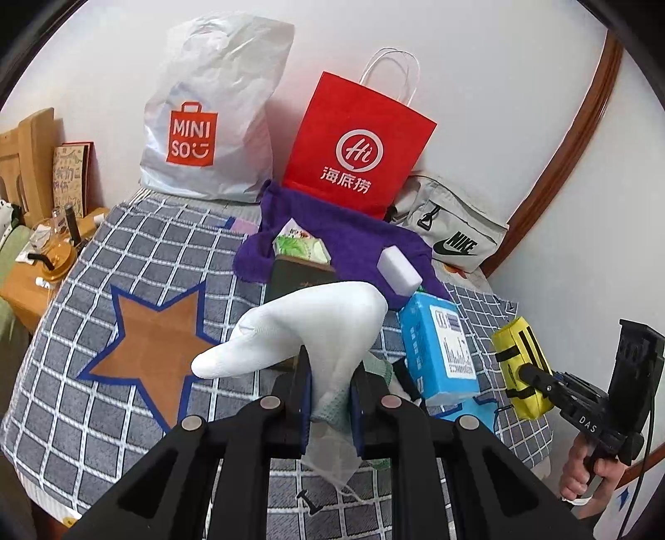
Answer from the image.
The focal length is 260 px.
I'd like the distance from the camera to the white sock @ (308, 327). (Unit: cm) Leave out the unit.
11.3
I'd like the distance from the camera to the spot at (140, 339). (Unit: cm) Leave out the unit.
21.5
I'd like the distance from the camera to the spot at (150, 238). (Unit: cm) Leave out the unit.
30.0
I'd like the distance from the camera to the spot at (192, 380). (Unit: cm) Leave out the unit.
21.8
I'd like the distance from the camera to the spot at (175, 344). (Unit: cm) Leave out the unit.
23.3
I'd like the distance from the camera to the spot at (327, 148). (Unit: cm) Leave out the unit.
40.7
